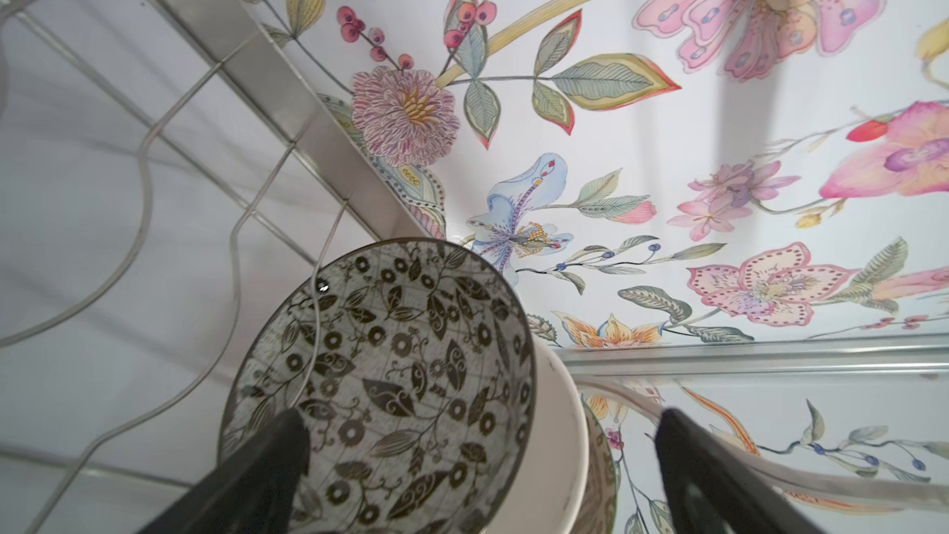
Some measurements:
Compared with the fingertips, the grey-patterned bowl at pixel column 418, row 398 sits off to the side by 29 mm to the left.
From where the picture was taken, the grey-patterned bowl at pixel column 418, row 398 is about 165 mm away.
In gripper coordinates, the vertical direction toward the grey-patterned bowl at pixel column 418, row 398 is down.
